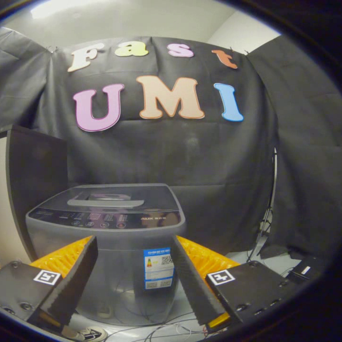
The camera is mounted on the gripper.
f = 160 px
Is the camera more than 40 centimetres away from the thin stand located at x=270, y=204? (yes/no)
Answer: yes
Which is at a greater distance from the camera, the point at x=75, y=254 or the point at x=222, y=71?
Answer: the point at x=222, y=71
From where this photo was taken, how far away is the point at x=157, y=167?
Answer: around 74.0 centimetres
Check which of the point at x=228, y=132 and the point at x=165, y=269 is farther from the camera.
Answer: the point at x=228, y=132
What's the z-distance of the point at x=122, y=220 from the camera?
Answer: around 28.7 centimetres
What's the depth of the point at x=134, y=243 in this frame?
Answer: around 25.1 centimetres
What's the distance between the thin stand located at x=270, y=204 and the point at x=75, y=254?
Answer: around 121.6 centimetres
